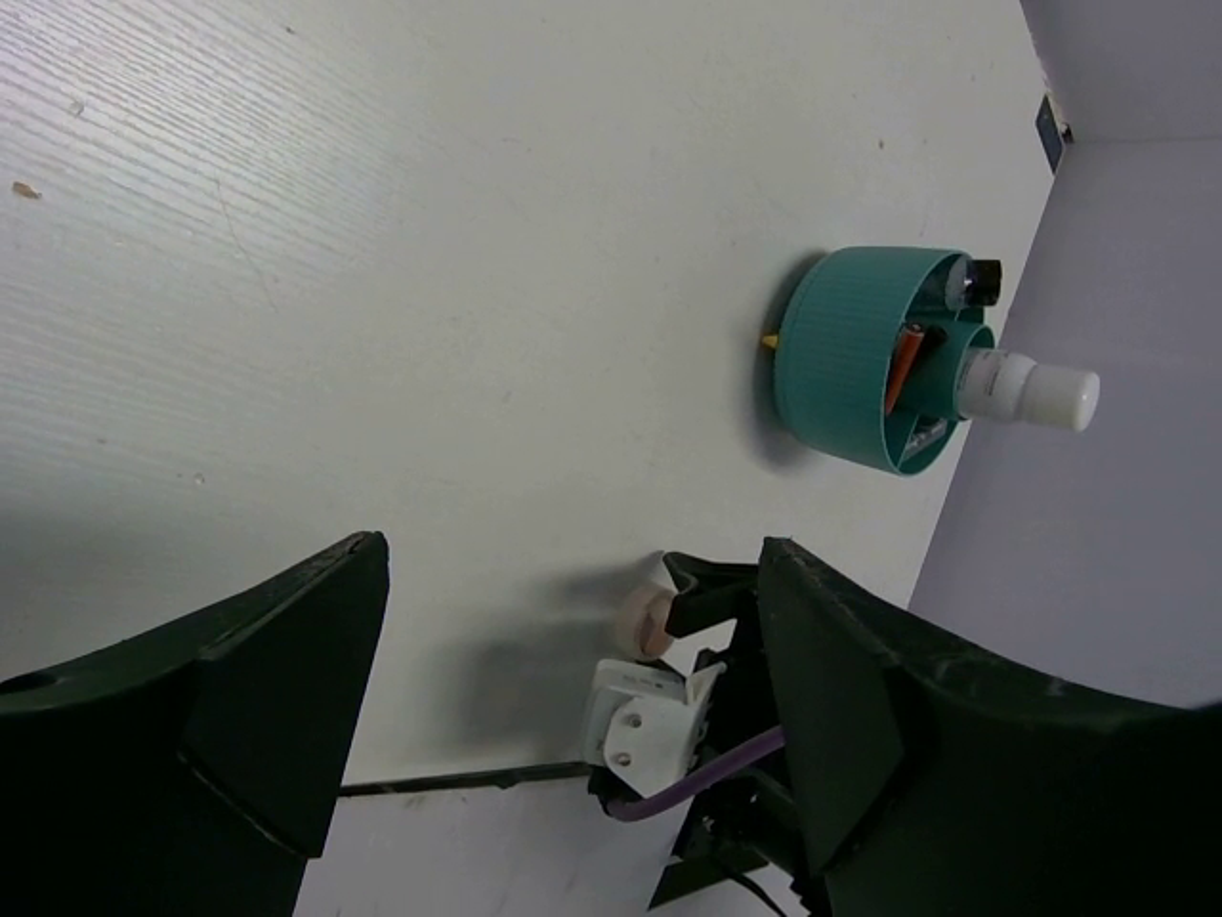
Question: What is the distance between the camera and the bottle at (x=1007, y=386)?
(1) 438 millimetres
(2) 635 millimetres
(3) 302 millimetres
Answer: 1

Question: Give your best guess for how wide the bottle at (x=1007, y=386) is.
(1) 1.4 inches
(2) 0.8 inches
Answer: 1

